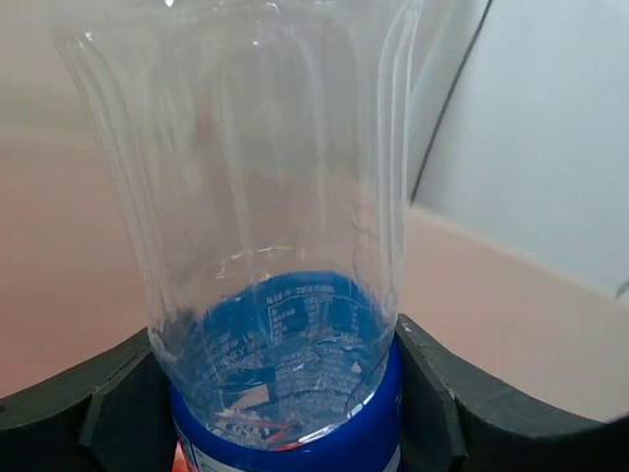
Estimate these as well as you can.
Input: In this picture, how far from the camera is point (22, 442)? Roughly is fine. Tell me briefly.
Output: That's 6 centimetres.
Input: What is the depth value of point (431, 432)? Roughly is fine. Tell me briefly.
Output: Its depth is about 9 centimetres.
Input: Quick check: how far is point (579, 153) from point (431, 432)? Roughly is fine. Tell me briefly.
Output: Somewhere around 108 centimetres.
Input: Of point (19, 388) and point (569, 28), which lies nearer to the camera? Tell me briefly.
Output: Point (19, 388) is closer to the camera.
